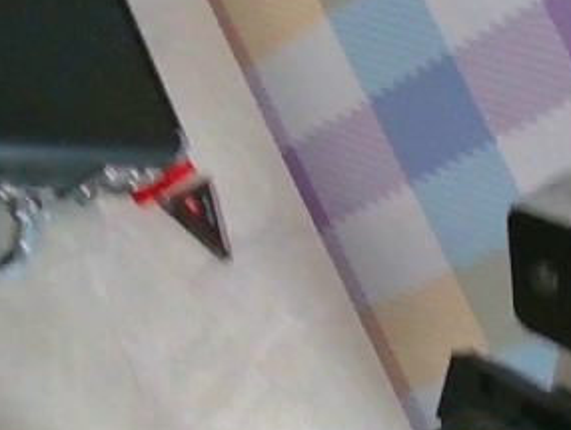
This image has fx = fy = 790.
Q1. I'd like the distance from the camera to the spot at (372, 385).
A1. Roughly 0.655 m.

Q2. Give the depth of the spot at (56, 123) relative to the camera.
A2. Roughly 0.374 m.

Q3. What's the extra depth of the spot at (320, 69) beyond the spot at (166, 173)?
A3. Roughly 0.255 m.

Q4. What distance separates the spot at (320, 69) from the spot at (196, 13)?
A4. Roughly 0.129 m.

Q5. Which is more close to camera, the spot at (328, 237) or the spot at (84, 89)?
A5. The spot at (84, 89).

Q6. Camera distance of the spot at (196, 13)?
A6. Roughly 0.698 m.

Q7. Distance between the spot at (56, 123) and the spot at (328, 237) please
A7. Roughly 0.426 m.

